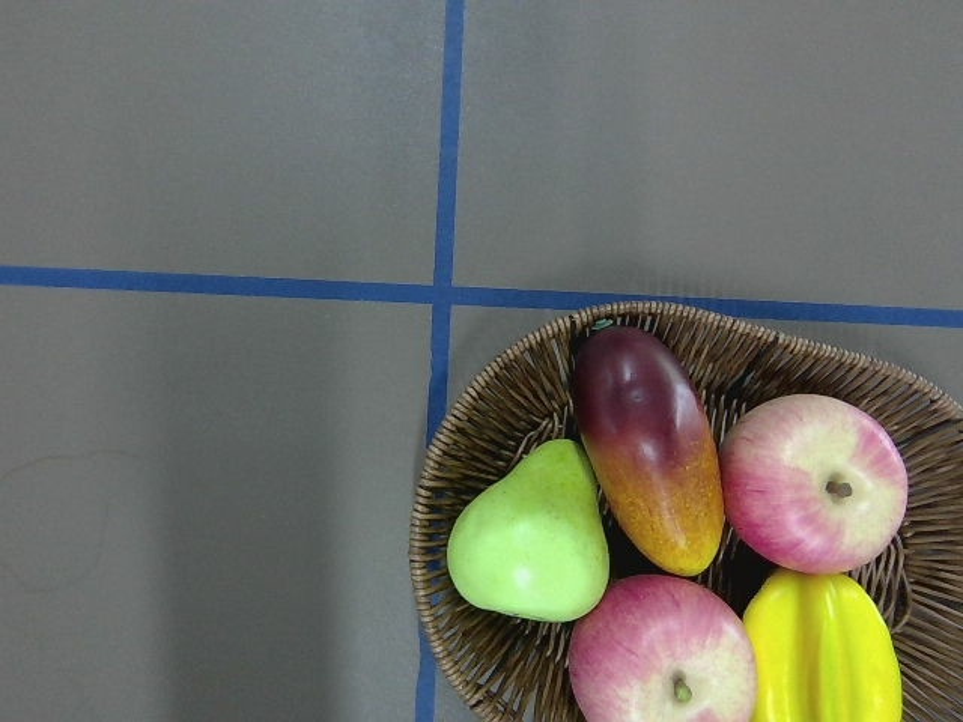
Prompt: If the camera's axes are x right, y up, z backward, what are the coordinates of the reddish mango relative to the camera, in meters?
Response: (0.071, -0.025, -0.309)

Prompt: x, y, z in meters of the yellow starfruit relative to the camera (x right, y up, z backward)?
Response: (0.158, -0.140, -0.316)

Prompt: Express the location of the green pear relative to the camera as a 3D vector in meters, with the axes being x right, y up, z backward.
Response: (0.020, -0.083, -0.308)

